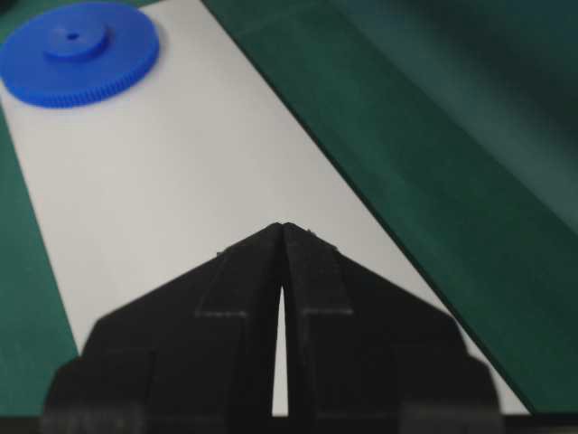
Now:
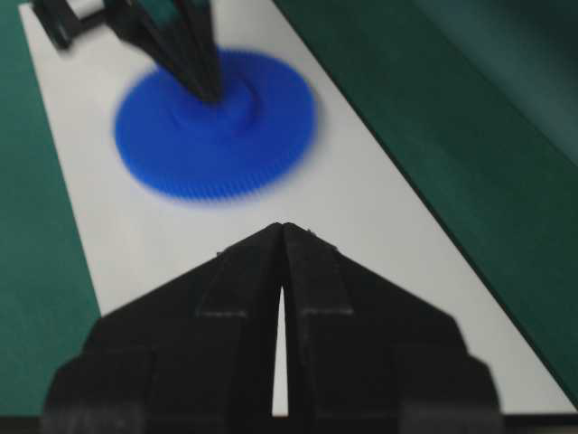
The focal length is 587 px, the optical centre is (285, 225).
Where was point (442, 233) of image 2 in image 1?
[404, 258]
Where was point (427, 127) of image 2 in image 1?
[386, 157]
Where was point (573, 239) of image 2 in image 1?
[526, 256]
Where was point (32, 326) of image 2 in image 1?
[13, 373]
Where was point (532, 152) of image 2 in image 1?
[484, 176]
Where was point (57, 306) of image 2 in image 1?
[37, 351]
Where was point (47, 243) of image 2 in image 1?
[25, 290]
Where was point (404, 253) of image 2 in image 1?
hidden
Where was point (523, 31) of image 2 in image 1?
[470, 62]
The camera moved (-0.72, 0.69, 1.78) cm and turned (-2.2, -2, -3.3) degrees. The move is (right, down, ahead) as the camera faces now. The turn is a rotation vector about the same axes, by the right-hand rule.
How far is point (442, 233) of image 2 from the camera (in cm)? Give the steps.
In image 1: (404, 258)
Lens distortion: small
With the camera's turn undone = (404, 258) rotated by (2.2, 2, 3.3) degrees = (424, 243)
Disparity in x = 424 - 442 = -18 px
Pixels from centre = 424 - 285 = 139 px
Depth = (focal length * move right - pixels from centre * move ahead) / disparity = (587 * (-0.72) - 139 * 1.78) / (-18) = (-422.64 - 247.42) / (-18) = -670.06 / (-18) = 37.2 cm
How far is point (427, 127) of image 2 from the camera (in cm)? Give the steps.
In image 1: (386, 157)
Lens distortion: small
With the camera's turn undone = (386, 157) rotated by (2.2, 2, 3.3) degrees = (412, 140)
Disparity in x = 412 - 427 = -15 px
Pixels from centre = 412 - 285 = 127 px
Depth = (focal length * move right - pixels from centre * move ahead) / disparity = (587 * (-0.72) - 127 * 1.78) / (-15) = (-422.64 - 226.06) / (-15) = -648.7 / (-15) = 43.2 cm
